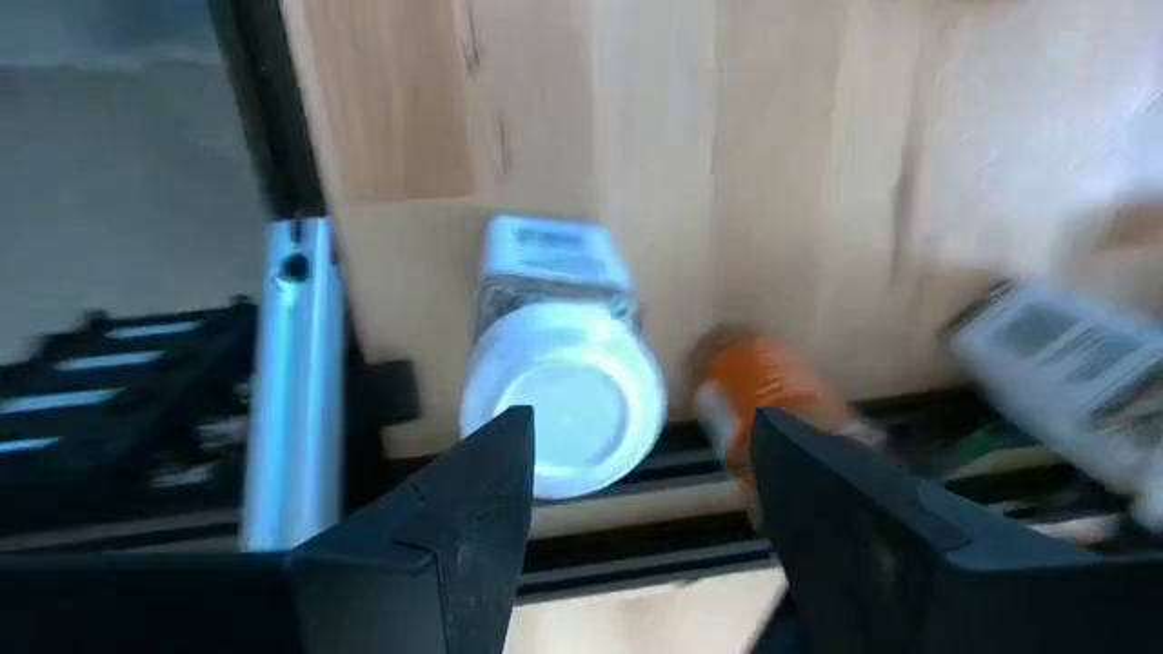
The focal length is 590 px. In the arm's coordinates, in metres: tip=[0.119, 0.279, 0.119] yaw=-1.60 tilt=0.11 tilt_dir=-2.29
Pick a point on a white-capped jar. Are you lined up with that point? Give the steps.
White-capped jar: at (560, 389)
Spot straight below the gripper: (632, 372)
Gap right in the image ≈ -0.016 m
Gap up in the image ≈ -0.005 m
Image right, in the arm's axes = (cos(yaw), sin(yaw)) = (cos(-1.60), sin(-1.60)) = (-0.029, -1.000)
Image up, in the arm's axes = (-sin(yaw), cos(yaw)) = (1.000, -0.029)
Move = gap right × image right + gap up × image up = -0.016 × (-0.029, -1.000) + (-0.005) × (1.000, -0.029) = (-0.005, 0.016) m
Goal = tip + move = (0.119, 0.279) + (-0.005, 0.016) = (0.114, 0.295) m
Distance to move = √((-0.005)² + 0.016²) = 0.017 m
Lined up (within 0.02 m)? 0.017 < 0.02, so yes
